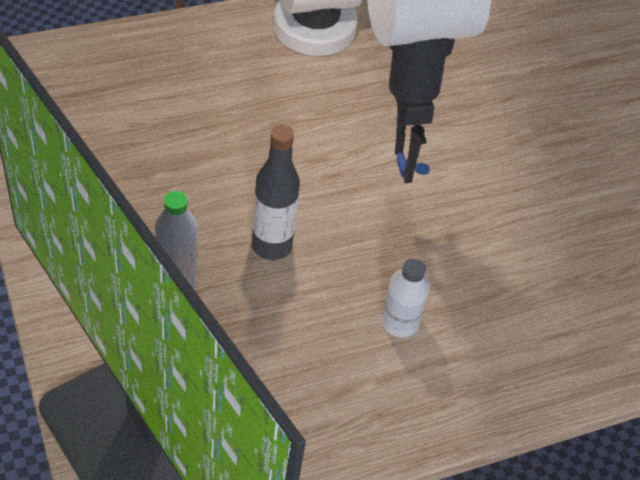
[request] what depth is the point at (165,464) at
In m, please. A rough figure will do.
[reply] Approx. 1.3 meters.
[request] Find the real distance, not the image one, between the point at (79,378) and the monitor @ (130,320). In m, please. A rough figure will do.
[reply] Approx. 0.3 meters.
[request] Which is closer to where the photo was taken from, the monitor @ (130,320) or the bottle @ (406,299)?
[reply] The monitor.
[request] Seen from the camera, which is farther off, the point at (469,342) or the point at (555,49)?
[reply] The point at (555,49).
